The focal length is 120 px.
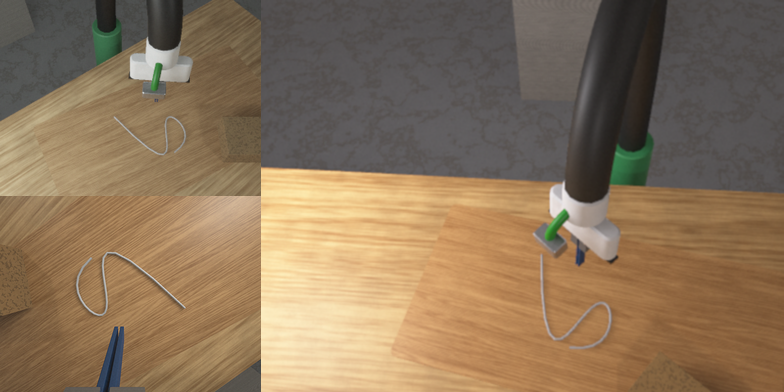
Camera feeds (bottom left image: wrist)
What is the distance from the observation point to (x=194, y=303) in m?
0.212

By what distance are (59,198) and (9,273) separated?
0.137 m

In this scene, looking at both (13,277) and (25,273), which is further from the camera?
(25,273)

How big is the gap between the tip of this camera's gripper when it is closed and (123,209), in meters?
0.189

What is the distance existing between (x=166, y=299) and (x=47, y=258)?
0.212m

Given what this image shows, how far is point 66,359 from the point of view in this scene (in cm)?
23.2

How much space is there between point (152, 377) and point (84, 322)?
0.537ft

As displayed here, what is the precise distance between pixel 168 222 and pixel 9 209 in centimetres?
25.4

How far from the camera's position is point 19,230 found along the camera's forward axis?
0.204m

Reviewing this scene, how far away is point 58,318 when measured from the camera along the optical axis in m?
0.221

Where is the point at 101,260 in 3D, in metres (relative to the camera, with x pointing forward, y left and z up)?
(0.206, 0.049, 0.056)

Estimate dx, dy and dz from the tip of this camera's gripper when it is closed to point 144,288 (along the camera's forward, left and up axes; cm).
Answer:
(10.7, -3.4, 4.3)

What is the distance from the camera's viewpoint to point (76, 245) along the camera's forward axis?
0.204m

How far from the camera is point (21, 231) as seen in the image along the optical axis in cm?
20.4

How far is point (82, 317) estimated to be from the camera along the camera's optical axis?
22.0 centimetres

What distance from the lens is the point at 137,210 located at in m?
0.195

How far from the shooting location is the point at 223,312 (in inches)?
8.38

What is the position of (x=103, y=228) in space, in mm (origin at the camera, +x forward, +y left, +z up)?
(199, 43, 105)

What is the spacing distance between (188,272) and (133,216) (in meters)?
0.126

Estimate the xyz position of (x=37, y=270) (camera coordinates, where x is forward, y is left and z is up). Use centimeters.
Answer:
(21.1, 15.9, 4.0)

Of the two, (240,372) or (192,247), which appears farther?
(240,372)

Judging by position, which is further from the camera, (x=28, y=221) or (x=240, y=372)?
(x=240, y=372)

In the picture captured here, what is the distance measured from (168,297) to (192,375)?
6.13 inches

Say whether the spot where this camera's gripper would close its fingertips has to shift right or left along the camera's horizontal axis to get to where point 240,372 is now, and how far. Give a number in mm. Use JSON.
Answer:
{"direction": "right", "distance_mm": 210}
